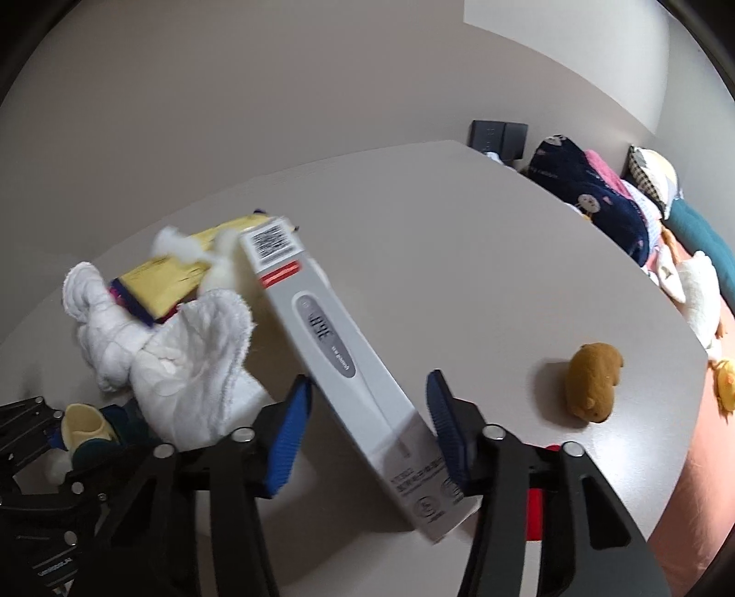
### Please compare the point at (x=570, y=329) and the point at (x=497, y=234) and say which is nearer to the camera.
the point at (x=570, y=329)

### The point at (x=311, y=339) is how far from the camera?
4.4 inches

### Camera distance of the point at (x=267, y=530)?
3.7 inches

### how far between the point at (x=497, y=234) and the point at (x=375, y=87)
9.9 inches

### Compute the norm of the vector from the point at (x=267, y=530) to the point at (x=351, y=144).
15.9 inches

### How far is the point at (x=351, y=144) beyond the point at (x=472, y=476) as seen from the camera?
10.7 inches

